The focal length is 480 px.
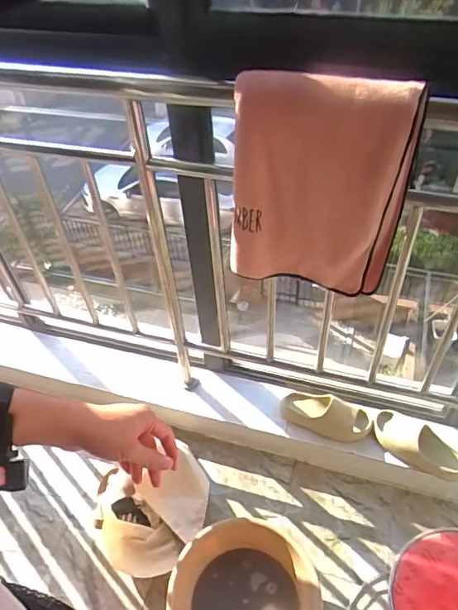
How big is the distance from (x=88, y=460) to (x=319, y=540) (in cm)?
76.0

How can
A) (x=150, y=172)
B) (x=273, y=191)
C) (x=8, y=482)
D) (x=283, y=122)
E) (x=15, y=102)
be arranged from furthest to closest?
(x=15, y=102), (x=150, y=172), (x=273, y=191), (x=283, y=122), (x=8, y=482)

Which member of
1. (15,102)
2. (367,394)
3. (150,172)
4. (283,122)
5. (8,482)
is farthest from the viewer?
(367,394)

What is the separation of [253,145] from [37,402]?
0.56m

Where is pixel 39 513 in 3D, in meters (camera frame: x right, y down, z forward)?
(-0.570, 0.627, 1.434)

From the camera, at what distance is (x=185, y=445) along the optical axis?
1.51m

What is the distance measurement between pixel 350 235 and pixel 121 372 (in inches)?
41.60

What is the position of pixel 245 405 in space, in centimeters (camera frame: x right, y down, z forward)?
(5.1, 31.5, 149.7)

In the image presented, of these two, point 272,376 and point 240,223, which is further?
point 272,376

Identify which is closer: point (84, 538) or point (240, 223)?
point (240, 223)

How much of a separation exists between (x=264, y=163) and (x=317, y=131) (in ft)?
0.39

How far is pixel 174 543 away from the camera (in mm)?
1321

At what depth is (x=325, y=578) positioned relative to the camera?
125.2cm

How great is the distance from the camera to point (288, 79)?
2.405ft

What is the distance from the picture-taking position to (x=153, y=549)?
1.31 meters

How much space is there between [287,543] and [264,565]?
0.367 ft

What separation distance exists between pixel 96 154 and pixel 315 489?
1101 mm

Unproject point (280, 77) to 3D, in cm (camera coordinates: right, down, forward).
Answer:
(8.0, -35.4, 74.1)

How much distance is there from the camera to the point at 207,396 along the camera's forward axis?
5.123 feet

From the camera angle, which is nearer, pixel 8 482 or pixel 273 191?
pixel 8 482

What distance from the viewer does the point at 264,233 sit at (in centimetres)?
95.9

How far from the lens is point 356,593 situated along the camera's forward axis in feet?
4.02

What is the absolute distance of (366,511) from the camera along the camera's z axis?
1.36 metres
